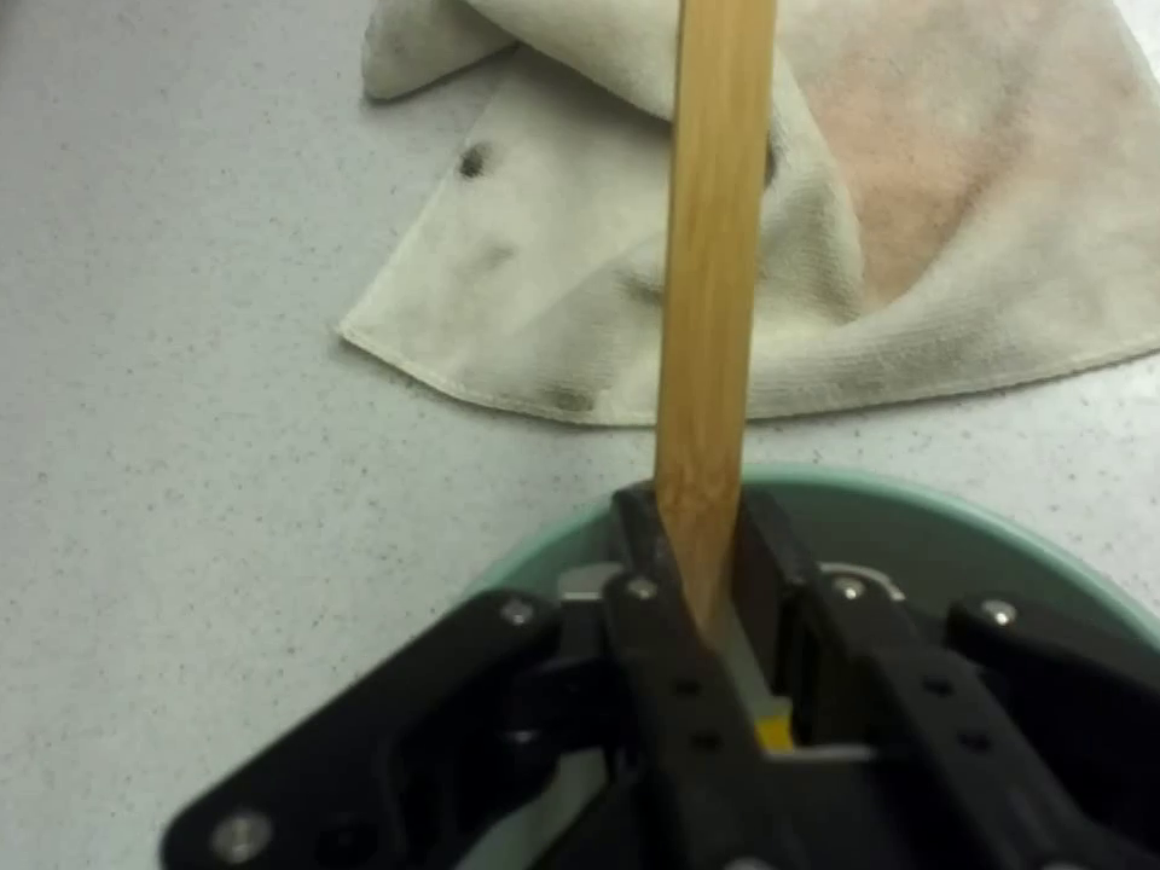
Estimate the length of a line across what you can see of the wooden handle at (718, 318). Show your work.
Real size ~ 1.6 cm
Edges: (664, 315), (751, 321)
Apparent size = sqrt((751 - 664)**2 + (321 - 315)**2) = 87 px
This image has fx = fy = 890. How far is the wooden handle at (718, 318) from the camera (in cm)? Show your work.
Depth = focal length * real size / apparent size = 890 * 1.6 / 87 = 16.4 cm
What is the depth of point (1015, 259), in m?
0.239
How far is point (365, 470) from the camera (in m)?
0.303
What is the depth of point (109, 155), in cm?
38.5
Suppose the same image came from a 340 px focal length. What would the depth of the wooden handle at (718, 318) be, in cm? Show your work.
Depth = focal length * real size / apparent size = 340 * 1.6 / 87 = 6.3 cm
